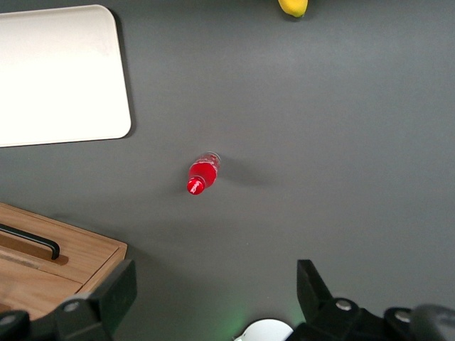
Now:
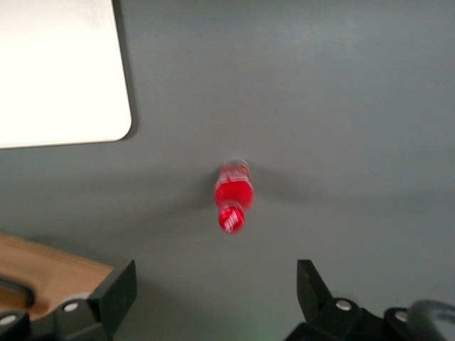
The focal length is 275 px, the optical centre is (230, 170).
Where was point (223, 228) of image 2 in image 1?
[192, 194]
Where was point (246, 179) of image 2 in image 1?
[211, 163]
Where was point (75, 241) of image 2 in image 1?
[87, 217]
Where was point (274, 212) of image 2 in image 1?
[240, 193]
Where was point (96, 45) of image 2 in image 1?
[105, 69]
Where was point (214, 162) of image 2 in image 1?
[193, 154]
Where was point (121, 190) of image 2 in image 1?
[123, 177]
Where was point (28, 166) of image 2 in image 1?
[52, 158]
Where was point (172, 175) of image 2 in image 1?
[161, 165]
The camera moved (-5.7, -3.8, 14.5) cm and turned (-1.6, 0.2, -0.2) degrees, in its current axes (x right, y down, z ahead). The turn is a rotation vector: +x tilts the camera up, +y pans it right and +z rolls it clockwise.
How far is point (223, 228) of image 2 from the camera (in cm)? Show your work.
In image 1: (192, 194)
Lens distortion: small
Corrected for the turn = (192, 194) rotated by (1.6, -0.2, 0.2) degrees = (191, 186)
Parallax in y = 186 - 228 = -42 px
Pixels from centre = 186 - 170 = 16 px
Depth = (focal length * move down - pixels from centre * move ahead) / parallax = (275 * (-3.8) - 16 * 14.5) / (-42) = (-1045 - 232) / (-42) = -1277 / (-42) = 30.4 cm
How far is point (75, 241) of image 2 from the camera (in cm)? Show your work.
In image 1: (87, 217)
Lens distortion: small
Corrected for the turn = (87, 217) rotated by (1.6, -0.2, 0.2) degrees = (86, 209)
Parallax in y = 209 - 241 = -32 px
Pixels from centre = 209 - 170 = 39 px
Depth = (focal length * move down - pixels from centre * move ahead) / parallax = (275 * (-3.8) - 39 * 14.5) / (-32) = (-1045 - 565.5) / (-32) = -1610.5 / (-32) = 50.3 cm
